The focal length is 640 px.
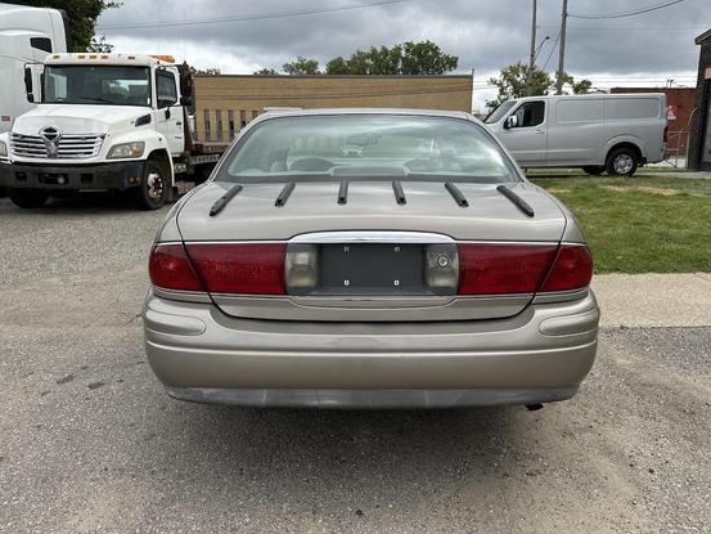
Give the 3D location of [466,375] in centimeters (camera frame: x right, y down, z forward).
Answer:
(41, 40, 238)

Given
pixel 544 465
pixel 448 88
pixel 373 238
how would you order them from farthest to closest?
1. pixel 448 88
2. pixel 544 465
3. pixel 373 238

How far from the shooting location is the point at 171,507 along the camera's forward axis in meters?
2.54

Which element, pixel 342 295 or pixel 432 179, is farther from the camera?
pixel 432 179

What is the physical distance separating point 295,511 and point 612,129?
1575 centimetres

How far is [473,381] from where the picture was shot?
7.84 feet

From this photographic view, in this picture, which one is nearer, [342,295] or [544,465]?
[342,295]

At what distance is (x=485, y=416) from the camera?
3315 millimetres

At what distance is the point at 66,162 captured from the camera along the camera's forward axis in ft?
31.8

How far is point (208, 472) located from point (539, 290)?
161 centimetres

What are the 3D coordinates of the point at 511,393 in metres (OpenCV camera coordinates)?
(0.60, 0.48, 2.44)

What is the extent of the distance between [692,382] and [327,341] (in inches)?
99.5

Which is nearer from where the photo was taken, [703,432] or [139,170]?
[703,432]

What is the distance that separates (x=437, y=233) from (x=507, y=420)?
1.37 meters

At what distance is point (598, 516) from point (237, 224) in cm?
180

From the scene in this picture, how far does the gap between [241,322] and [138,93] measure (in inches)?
380

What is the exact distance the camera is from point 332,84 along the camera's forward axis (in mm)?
42974

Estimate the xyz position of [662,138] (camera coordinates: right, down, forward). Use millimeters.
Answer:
(7866, -3292, 16205)

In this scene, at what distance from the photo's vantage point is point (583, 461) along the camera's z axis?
9.48 feet

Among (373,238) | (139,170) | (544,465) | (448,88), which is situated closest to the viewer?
(373,238)

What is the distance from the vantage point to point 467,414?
334 cm

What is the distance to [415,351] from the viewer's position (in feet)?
7.73

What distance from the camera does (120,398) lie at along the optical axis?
353 cm
